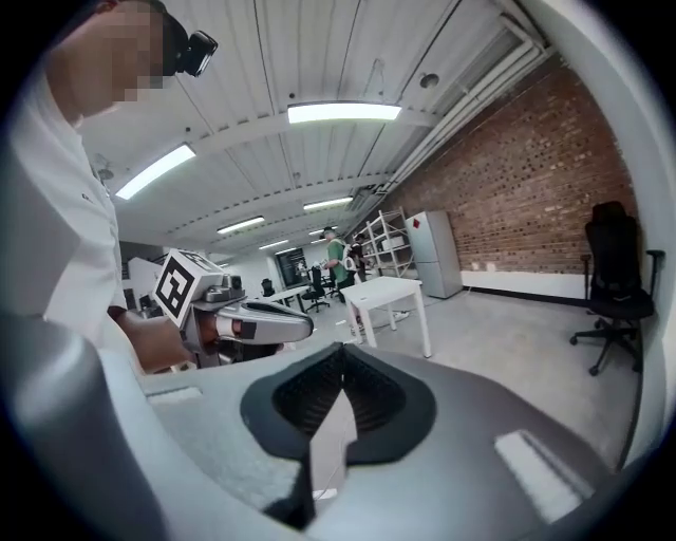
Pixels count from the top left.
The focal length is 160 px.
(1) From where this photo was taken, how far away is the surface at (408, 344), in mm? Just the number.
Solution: 1576
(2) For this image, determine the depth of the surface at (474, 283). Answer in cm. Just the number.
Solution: 217.4
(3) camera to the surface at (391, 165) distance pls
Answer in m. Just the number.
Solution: 3.198
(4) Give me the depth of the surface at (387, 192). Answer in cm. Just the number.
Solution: 383.9
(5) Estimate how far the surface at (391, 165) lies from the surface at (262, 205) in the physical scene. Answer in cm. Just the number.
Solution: 295.9
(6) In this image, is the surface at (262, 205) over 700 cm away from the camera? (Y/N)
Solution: N
